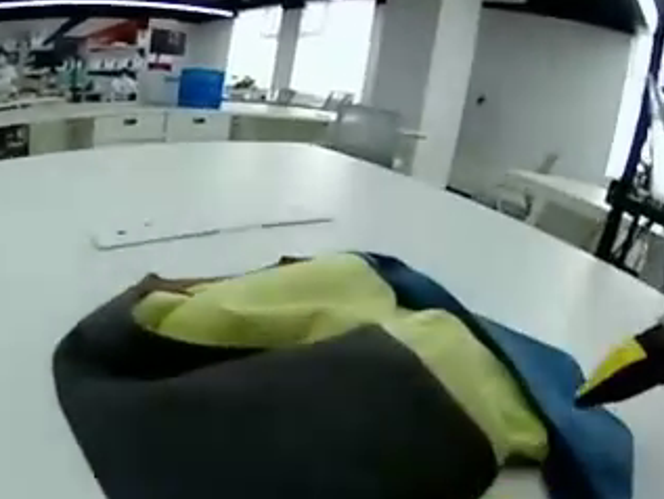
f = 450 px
The point at (476, 235) sits 62.3 centimeters from the camera.
Measured point to point, the flat white strip near (212, 229) and the point at (457, 391) are 35.0 centimeters apart.
Measured in 3D, the distance from the garment near (300, 397) to the point at (654, 346) is 18.8 centimeters.
The garment near (300, 397) is at a depth of 15.5 centimeters.
